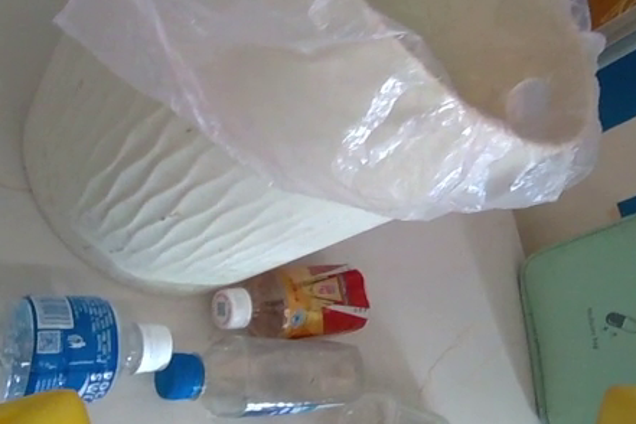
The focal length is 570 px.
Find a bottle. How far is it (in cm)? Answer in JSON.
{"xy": [247, 377], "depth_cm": 38.6}
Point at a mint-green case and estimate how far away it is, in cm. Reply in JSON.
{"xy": [630, 302], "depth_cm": 65.7}
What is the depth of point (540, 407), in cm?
69.7
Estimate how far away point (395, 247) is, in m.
0.64
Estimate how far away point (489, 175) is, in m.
0.24
